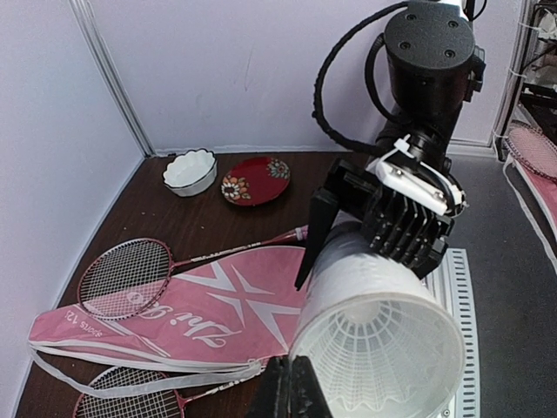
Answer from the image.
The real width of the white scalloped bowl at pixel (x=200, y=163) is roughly 13.2 centimetres.
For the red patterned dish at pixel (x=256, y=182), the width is 15.4 centimetres.
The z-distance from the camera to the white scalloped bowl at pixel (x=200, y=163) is 70.3 centimetres.
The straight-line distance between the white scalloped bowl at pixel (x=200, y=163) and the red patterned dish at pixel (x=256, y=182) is 16.6 centimetres.
